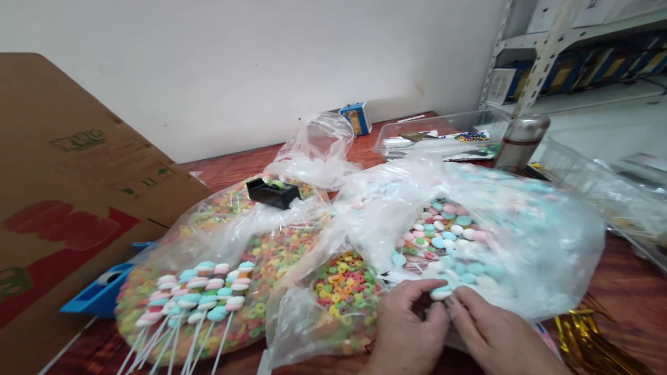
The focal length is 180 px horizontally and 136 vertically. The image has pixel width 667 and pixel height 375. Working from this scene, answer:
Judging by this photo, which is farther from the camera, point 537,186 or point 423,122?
point 423,122

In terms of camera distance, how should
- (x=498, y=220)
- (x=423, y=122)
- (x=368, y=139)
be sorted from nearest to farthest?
(x=498, y=220), (x=423, y=122), (x=368, y=139)

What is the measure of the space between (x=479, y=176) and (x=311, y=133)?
0.524 meters

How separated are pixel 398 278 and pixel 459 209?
0.222m

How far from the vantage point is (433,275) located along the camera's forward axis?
1.101 ft

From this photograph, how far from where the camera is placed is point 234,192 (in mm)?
556

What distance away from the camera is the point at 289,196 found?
17.27 inches

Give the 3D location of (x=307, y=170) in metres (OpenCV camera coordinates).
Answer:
(-0.068, -0.061, 0.479)

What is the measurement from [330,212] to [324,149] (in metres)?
0.356

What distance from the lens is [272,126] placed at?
1211mm

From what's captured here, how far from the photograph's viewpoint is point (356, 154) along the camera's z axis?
79.2cm

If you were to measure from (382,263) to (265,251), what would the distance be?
0.239m

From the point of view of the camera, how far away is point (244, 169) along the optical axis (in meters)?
0.983

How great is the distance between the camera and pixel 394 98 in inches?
36.73

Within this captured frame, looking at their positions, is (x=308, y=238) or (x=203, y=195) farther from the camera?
(x=203, y=195)

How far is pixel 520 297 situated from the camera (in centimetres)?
26.4

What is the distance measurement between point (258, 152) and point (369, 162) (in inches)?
31.48

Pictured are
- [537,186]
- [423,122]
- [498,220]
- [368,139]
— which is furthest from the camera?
[368,139]

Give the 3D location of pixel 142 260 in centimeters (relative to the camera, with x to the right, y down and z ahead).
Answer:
(-48.0, 24.3, 48.0)

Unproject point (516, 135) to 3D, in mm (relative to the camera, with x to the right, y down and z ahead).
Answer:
(402, -152, 382)

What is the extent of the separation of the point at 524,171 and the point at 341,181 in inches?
19.41

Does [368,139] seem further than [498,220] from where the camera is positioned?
Yes

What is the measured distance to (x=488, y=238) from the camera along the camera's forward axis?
1.037ft
